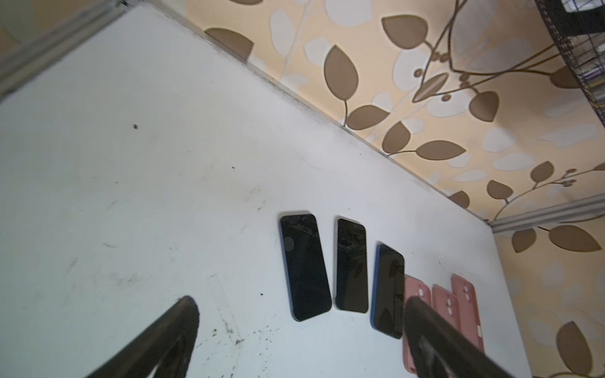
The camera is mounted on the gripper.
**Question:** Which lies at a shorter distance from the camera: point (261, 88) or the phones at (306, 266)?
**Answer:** phones at (306, 266)

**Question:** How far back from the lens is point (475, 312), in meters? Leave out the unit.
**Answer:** 0.503

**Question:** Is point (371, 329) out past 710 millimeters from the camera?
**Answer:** no

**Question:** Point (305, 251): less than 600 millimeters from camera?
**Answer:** yes

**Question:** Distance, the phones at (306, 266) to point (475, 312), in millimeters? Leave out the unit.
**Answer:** 469

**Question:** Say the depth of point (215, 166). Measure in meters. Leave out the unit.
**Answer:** 0.333

